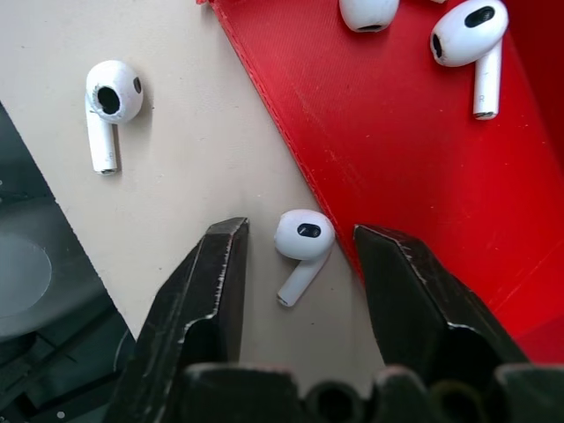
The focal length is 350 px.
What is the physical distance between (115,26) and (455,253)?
0.121 metres

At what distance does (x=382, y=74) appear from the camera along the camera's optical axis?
0.099m

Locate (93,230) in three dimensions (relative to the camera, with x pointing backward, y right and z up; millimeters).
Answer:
(-105, -55, -6)

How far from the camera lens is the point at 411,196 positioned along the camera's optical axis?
0.105 metres

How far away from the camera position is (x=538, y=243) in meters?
0.111

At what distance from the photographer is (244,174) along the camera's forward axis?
10.4 cm

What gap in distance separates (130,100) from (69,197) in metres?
0.037

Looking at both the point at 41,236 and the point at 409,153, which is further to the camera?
the point at 41,236

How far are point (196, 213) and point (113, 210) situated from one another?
2.5cm

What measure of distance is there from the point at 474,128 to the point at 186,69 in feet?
0.282

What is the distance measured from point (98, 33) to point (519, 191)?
133 millimetres

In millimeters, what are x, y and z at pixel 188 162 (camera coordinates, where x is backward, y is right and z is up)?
(-103, -26, 14)

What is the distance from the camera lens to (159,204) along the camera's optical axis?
0.342 feet

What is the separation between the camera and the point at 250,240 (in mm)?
107

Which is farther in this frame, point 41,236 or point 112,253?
point 41,236

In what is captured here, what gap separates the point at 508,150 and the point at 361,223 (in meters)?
0.050

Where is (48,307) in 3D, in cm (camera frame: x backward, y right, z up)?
(-24.2, -16.0, -6.8)

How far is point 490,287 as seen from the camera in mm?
112

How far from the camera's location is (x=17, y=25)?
0.095 meters

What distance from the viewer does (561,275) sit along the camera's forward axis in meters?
0.113
